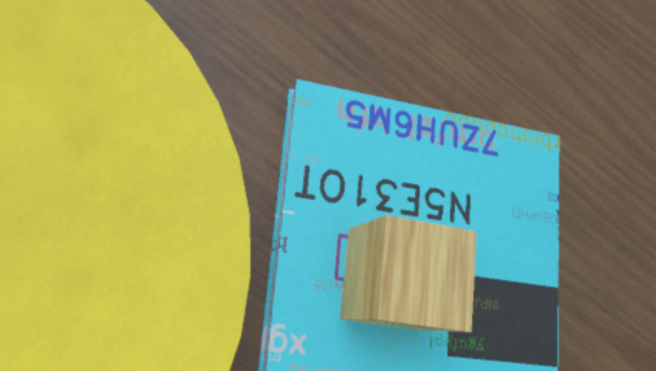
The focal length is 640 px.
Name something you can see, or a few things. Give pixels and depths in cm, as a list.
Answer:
- block (410, 275): 22.8 cm

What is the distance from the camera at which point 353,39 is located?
297mm

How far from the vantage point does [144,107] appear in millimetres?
243

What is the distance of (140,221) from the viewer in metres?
0.239

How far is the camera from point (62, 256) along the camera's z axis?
232 millimetres

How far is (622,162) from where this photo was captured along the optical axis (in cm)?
33.6

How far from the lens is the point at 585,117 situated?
33.4cm

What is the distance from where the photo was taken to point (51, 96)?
24.0cm

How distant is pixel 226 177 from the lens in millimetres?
241
